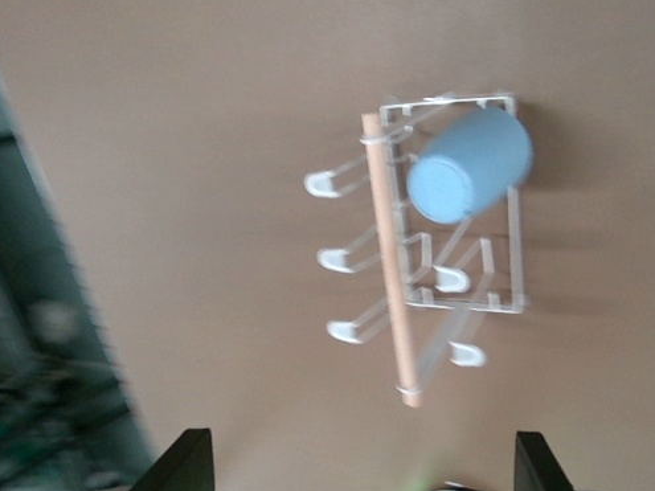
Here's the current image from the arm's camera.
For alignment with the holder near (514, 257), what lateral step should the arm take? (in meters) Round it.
0.14m to the right

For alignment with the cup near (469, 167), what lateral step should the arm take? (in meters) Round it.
0.06m to the right

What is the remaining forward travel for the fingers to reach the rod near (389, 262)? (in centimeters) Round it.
~24cm

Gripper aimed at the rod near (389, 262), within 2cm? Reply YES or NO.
NO

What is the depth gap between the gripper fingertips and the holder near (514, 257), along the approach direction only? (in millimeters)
~386mm

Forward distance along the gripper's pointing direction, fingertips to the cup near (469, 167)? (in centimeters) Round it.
~21cm

